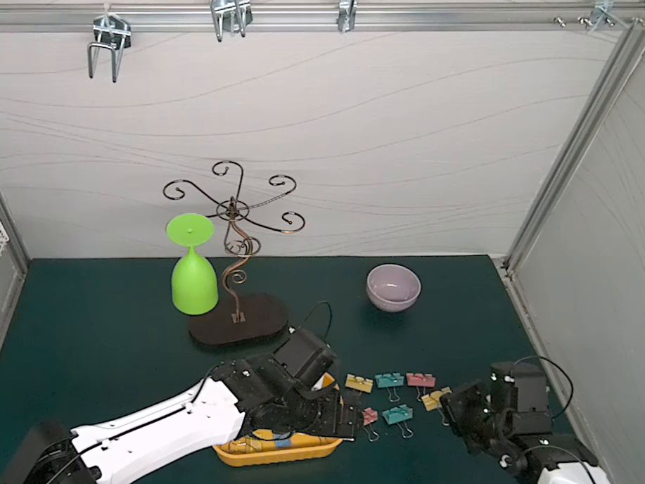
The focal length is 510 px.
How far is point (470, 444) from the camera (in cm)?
77.9
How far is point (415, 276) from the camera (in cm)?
113.6
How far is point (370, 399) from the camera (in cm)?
101.0
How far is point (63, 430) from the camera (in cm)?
47.4
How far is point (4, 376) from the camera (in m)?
1.060
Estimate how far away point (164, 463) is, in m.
0.512
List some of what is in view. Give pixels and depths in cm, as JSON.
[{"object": "teal binder clip", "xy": [392, 381], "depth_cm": 99.9}, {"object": "green plastic goblet", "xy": [195, 288], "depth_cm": 88.5}, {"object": "bronze wire cup stand", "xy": [239, 317], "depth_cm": 110.9}, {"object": "lilac small bowl", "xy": [392, 288], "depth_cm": 116.6}]
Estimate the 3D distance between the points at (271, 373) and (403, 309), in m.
0.576
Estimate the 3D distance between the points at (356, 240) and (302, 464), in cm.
56.4
